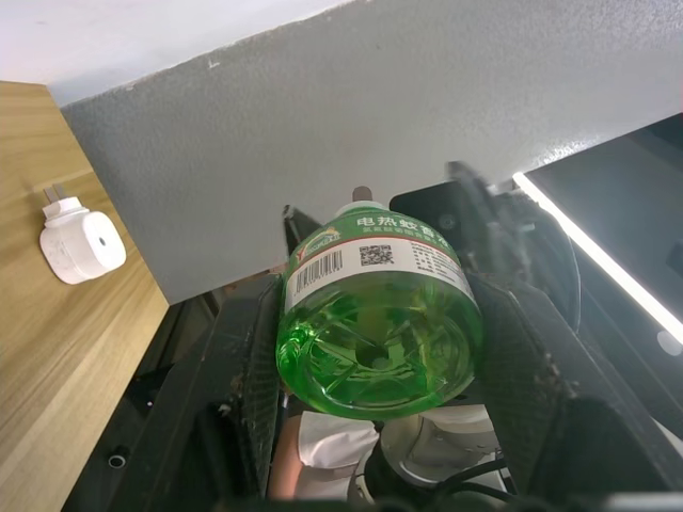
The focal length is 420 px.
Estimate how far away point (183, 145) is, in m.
0.682
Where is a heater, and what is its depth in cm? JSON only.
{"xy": [80, 241], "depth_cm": 34.8}
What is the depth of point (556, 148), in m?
0.859
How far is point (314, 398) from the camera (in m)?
0.092
